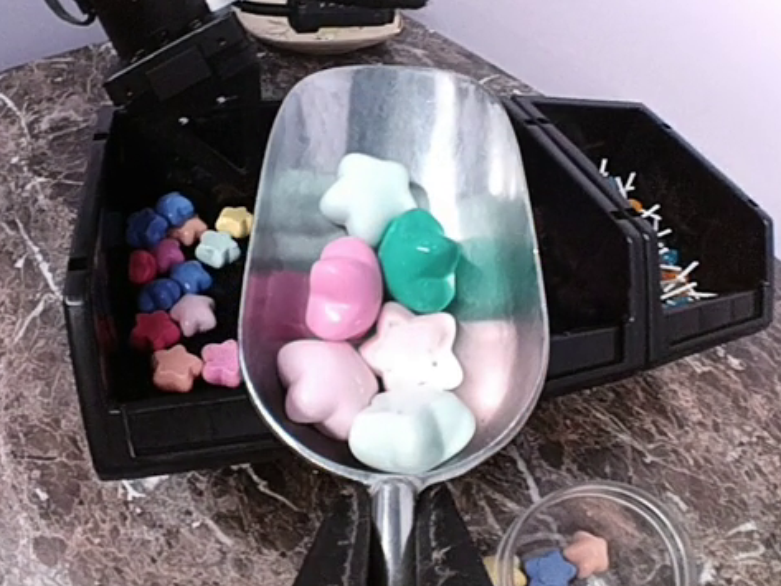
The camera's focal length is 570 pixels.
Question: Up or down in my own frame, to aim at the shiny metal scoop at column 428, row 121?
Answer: It has to go up to point at the shiny metal scoop.

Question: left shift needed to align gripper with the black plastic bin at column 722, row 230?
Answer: No

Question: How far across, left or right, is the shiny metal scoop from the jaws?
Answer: That's 0.9cm right.

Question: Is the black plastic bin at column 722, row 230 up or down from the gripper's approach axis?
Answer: In the gripper's frame, the vertical direction toward the black plastic bin at column 722, row 230 is down.

